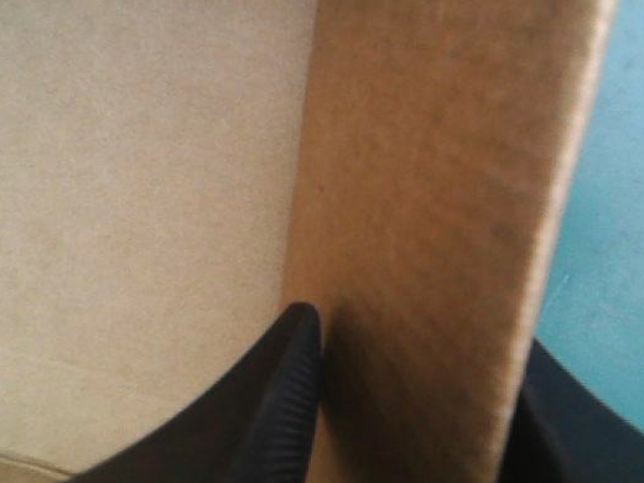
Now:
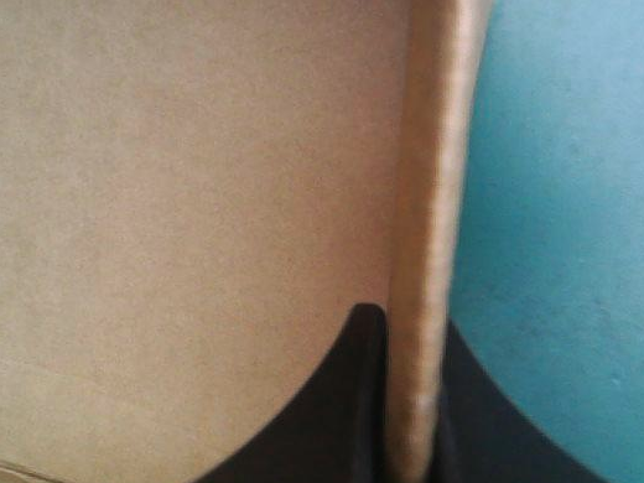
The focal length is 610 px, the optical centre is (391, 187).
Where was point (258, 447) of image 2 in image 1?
on the gripper
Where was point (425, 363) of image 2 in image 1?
on the gripper
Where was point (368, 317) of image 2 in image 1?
on the gripper
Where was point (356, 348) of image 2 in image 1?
on the gripper
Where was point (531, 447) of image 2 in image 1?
on the gripper
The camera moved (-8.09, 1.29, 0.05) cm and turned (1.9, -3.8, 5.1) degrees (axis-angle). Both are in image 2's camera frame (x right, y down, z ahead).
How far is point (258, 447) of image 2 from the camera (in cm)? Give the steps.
Match in image 1: it moves with the camera, so can't triangulate
Depth ~ 7.2 cm
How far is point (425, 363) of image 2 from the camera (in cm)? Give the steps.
Match in image 1: it moves with the camera, so can't triangulate
Depth ~ 9.4 cm
